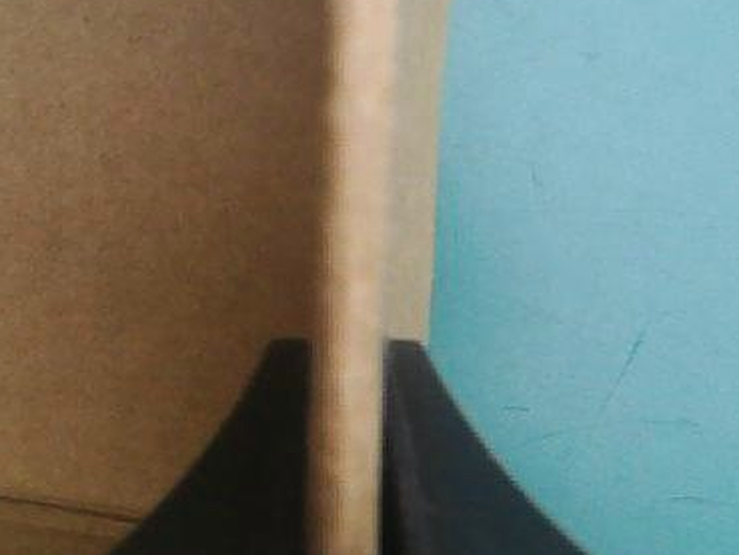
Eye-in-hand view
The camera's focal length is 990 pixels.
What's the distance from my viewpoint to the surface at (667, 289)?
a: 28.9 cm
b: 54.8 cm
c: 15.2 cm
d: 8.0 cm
a: 28.9 cm
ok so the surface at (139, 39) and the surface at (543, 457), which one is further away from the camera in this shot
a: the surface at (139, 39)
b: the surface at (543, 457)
b: the surface at (543, 457)
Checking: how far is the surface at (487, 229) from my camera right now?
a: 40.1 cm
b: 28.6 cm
b: 28.6 cm
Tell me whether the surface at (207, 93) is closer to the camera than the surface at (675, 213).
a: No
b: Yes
b: Yes
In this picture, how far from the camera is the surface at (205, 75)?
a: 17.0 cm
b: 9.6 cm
a: 17.0 cm
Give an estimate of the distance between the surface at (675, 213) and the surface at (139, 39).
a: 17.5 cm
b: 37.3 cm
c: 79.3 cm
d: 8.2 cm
a: 17.5 cm
